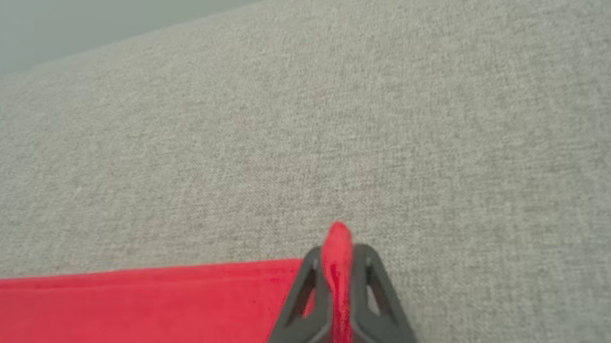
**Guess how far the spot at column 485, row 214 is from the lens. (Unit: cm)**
It's roughly 12.0 cm from the lens.

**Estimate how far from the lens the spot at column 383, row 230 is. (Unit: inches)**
5.0 in from the camera.

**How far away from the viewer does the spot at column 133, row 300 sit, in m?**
It's 0.139 m away.

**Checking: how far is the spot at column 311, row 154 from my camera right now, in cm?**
Somewhere near 15.8 cm.

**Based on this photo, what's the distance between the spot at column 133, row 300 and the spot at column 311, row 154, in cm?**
~7.5 cm

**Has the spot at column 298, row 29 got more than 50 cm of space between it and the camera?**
No

